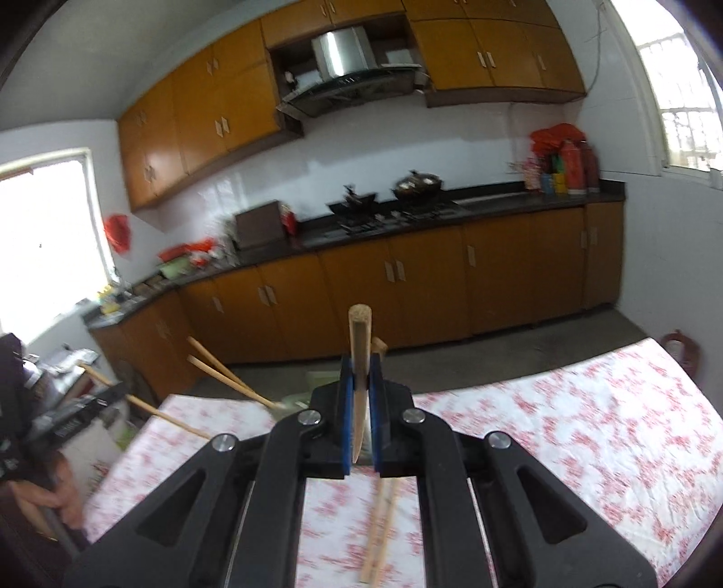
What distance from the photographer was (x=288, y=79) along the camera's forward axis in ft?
4.79

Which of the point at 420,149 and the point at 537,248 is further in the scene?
the point at 420,149

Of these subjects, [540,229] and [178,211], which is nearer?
[540,229]

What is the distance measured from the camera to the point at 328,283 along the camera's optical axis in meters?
1.51

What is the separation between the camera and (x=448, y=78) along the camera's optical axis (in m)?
1.15

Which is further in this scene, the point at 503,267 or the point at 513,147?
the point at 513,147

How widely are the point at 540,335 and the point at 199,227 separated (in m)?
2.73

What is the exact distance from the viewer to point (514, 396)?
0.40 meters

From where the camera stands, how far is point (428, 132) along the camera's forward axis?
63.52 inches

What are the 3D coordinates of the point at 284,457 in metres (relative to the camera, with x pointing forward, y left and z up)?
(0.058, 0.018, -0.039)

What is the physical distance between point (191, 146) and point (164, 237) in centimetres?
110.8

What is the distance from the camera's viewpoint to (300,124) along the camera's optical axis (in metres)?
1.65

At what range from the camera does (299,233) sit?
1921 mm

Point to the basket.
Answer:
(294, 400)

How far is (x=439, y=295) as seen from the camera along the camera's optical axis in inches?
57.37

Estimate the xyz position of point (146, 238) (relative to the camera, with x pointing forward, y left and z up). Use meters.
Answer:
(1.936, 1.939, 0.513)

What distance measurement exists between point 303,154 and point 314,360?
1.45 metres

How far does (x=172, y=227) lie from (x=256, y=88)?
1.57 m
